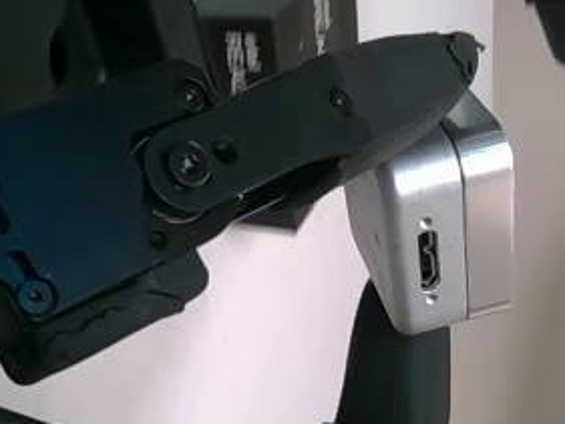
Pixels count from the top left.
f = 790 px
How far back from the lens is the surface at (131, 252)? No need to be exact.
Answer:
3 inches
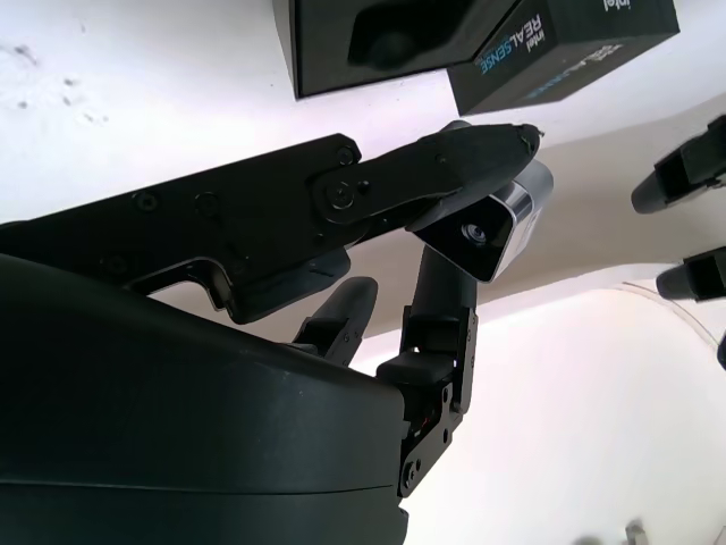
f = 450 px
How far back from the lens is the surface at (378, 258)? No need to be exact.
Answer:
36 inches
